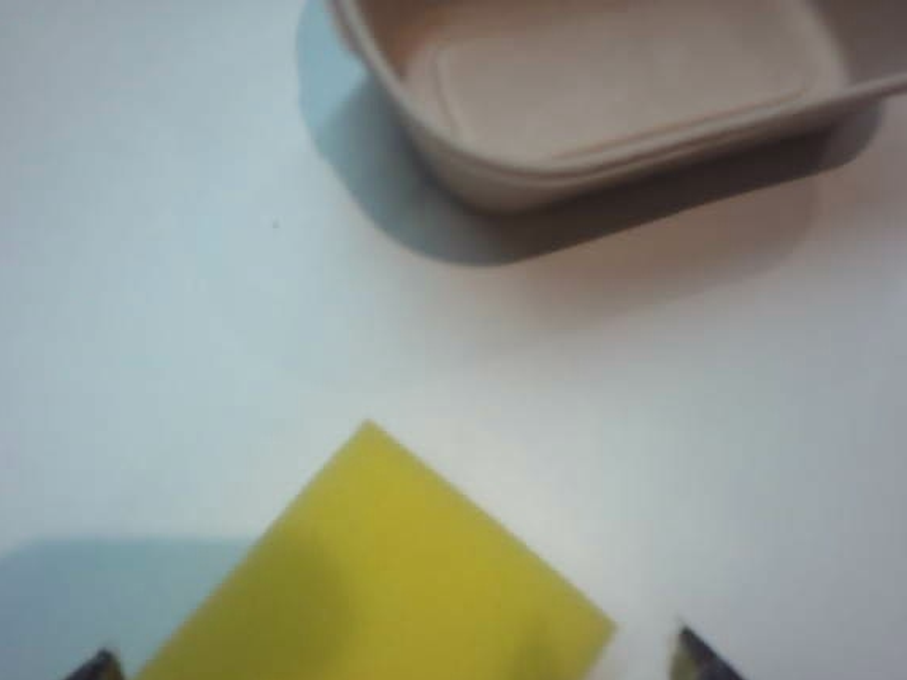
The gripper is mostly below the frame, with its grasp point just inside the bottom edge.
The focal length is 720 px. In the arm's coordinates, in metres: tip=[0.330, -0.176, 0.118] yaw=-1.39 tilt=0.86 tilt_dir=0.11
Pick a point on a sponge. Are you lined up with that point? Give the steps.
Sponge: at (373, 620)
Spot straight below the gripper: (394, 661)
Gap right in the picture: about -0.005 m
Gap up in the picture: about 0.008 m
Picture right, in the arm's axes = (cos(yaw), sin(yaw)) = (cos(-1.39), sin(-1.39)) = (0.180, -0.984)
Picture up, in the arm's axes = (-sin(yaw), cos(yaw)) = (0.984, 0.180)
Move = gap right * picture right + gap up * picture up = -0.005 * (0.180, -0.984) + 0.008 * (0.984, 0.180) = (0.007, 0.006) m
New position = tip + move = (0.330, -0.176) + (0.007, 0.006) = (0.337, -0.170) m
Distance to move = sqrt(0.007^2 + 0.006^2) = 0.009 m
Lined up (within 0.02 m)? 0.009 < 0.02, so yes
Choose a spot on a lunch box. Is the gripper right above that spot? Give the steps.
Lunch box: at (498, 181)
Spot straight below the gripper: (394, 661)
Gap right in the picture: about 0.019 m
Gap up in the picture: about 0.108 m
Picture right, in the arm's axes = (cos(yaw), sin(yaw)) = (cos(-1.39), sin(-1.39)) = (0.180, -0.984)
Picture up, in the arm's axes = (-sin(yaw), cos(yaw)) = (0.984, 0.180)
Move = gap right * picture right + gap up * picture up = 0.019 * (0.180, -0.984) + 0.108 * (0.984, 0.180) = (0.110, 0.001) m
New position = tip + move = (0.330, -0.176) + (0.110, 0.001) = (0.440, -0.175) m
Distance to move = sqrt(0.110^2 + 0.001^2) = 0.110 m
Lined up (within 0.02 m)? 0.110 >= 0.02, so no
